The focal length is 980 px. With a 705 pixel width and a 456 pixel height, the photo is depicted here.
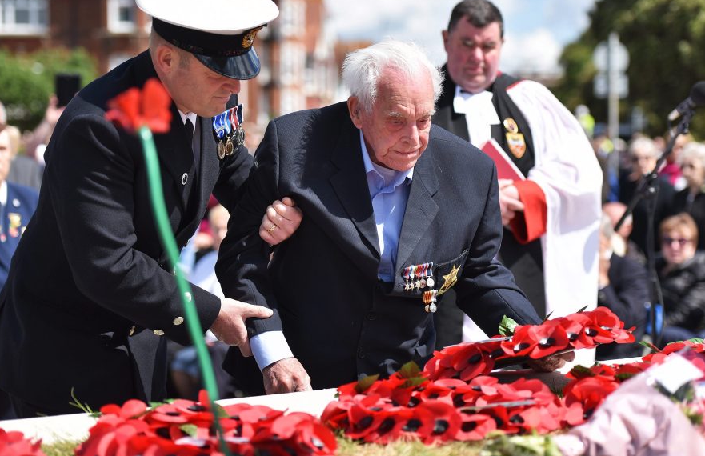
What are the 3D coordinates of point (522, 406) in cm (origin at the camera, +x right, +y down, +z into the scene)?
(41, 43, 237)

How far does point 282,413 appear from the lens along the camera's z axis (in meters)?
2.21

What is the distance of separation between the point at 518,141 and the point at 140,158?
2193 mm

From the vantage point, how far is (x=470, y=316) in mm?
3260

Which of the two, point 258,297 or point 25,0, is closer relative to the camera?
point 258,297

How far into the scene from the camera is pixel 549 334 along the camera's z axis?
103 inches

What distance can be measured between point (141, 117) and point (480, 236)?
173 centimetres

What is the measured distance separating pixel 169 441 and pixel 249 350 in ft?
3.15

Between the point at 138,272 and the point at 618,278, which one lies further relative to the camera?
the point at 618,278

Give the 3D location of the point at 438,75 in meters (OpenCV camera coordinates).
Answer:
(0.26, -0.47, 3.03)

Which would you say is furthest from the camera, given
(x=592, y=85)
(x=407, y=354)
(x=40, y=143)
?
(x=592, y=85)

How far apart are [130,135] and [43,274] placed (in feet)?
1.78

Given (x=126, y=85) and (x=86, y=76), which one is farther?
(x=86, y=76)

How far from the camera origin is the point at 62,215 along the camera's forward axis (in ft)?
8.65

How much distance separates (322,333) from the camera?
10.2ft

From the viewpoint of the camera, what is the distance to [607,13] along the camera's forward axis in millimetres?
32032

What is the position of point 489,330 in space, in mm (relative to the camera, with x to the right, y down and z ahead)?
(447, 336, 3203)

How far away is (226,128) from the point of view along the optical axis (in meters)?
3.14

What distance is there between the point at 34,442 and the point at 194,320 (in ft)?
2.48

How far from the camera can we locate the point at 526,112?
14.7 feet

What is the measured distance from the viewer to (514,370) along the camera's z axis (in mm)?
2838

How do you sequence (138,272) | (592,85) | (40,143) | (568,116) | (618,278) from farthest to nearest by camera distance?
(592,85) > (40,143) > (618,278) > (568,116) > (138,272)

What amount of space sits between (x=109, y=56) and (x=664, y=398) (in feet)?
155
